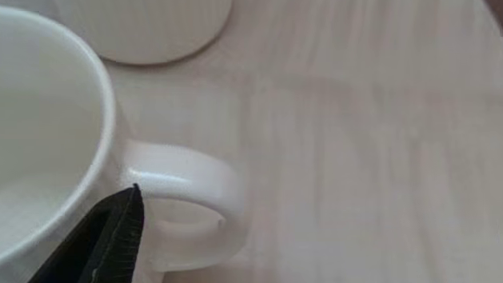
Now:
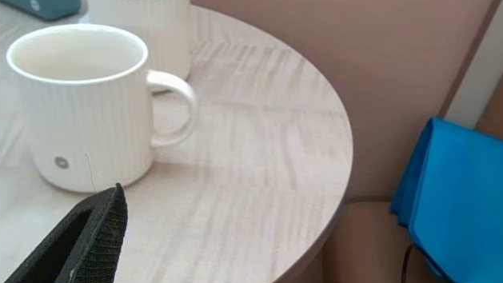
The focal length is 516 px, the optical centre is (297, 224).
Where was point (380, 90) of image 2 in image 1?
out of view
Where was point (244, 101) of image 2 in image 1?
[336, 75]
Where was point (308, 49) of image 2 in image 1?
out of view
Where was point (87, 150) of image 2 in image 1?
out of view
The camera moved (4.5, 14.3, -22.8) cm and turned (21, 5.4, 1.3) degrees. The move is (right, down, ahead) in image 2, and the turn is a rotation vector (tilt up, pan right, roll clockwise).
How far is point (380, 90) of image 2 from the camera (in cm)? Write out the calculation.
Match in image 1: out of view, so can't triangulate
Estimated depth: about 80.9 cm
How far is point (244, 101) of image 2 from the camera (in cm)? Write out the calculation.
Match in image 1: (336, 75)
Lens distortion: small
Without the rotation = (336, 75) rotated by (-21, -5.4, -1.3) degrees = (285, 268)
Shift in y = 268 - 101 = 167 px
Pixels from centre = 268 - 224 = 44 px
Depth = (focal length * move down - pixels from centre * move ahead) / shift = (516 * 14.3 - 44 * (-22.8)) / 167 = (7378.8 - (-1003.2)) / 167 = 8382 / 167 = 50.2 cm
